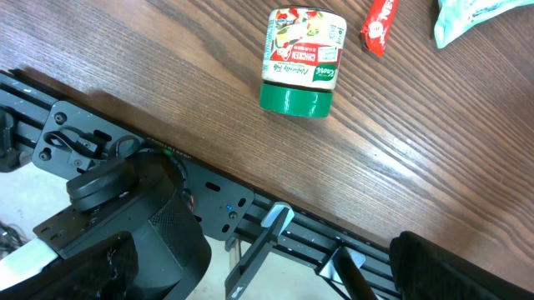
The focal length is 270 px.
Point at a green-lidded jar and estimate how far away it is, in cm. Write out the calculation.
Position in the image: (306, 29)
Edge pixels: (263, 56), (339, 66)
Apparent size = sqrt((339 - 263)^2 + (66 - 56)^2) = 77 px
Actual size ≈ 6.3 cm
Distance = focal length * actual size / apparent size = 270 * 6.3 / 77 = 22.1 cm
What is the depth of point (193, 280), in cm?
14.7
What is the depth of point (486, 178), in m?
0.36
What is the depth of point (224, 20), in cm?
25.5
